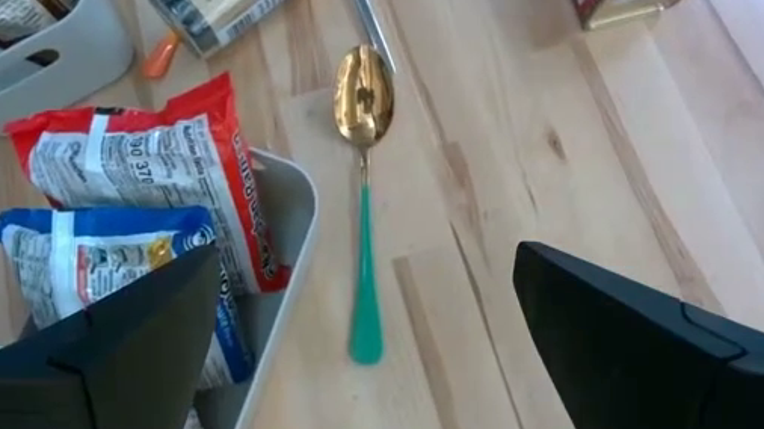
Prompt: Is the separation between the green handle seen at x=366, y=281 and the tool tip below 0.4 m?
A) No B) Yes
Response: B) Yes

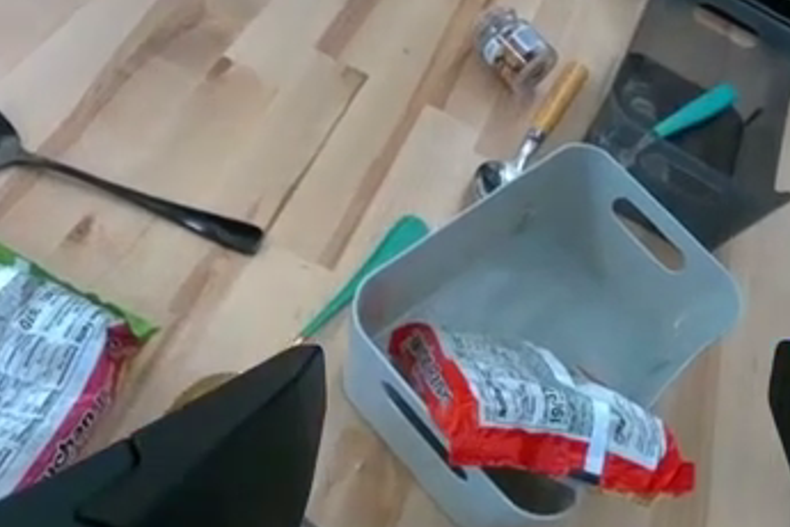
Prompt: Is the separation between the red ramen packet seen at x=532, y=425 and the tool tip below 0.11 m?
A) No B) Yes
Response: A) No

